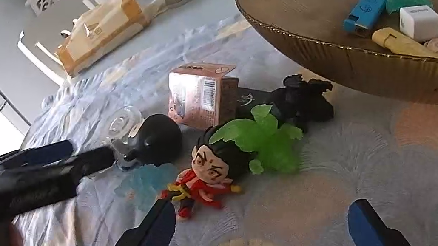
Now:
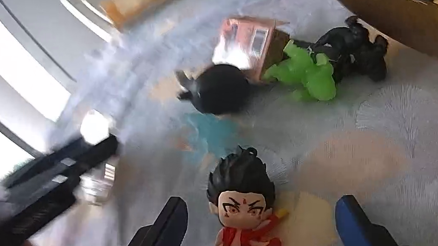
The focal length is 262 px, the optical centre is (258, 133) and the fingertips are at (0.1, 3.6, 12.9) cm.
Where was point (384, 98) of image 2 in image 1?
[326, 139]
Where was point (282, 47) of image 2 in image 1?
[234, 100]
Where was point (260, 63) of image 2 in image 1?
[214, 117]
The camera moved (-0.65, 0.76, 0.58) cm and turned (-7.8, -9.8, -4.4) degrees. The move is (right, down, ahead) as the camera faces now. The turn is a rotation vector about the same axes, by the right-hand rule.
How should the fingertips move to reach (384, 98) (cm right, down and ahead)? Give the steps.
Match in image 1: (326, 139)
Lens distortion: too large to triangulate
Estimated depth ≈ 14.3 cm
Right of the camera ≈ 7.5 cm
Down from the camera ≈ -2.1 cm
From the fingertips = (right, down, depth) - fingertips = (7.5, -2.1, 14.3) - (0.1, 3.6, 12.9) = (7.4, -5.7, 1.4) cm
If I closed now, would that point be between the fingertips? no
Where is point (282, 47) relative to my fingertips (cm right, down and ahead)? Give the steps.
Match in image 1: (234, 100)
Lens distortion: too large to triangulate
Estimated depth ≈ 17.1 cm
Right of the camera ≈ 1.6 cm
Down from the camera ≈ -5.8 cm
From the fingertips = (right, down, depth) - fingertips = (1.6, -5.8, 17.1) - (0.1, 3.6, 12.9) = (1.5, -9.4, 4.2) cm
If I closed now, would that point be between the fingertips? no
